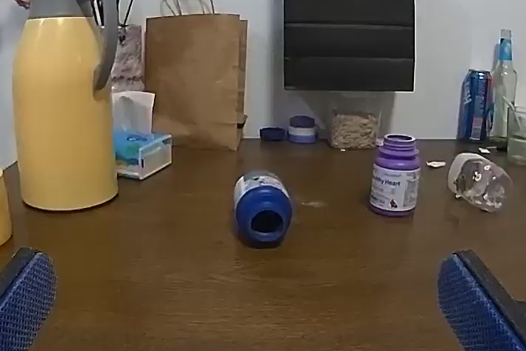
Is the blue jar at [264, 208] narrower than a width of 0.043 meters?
no
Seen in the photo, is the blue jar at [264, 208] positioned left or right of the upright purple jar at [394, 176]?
left
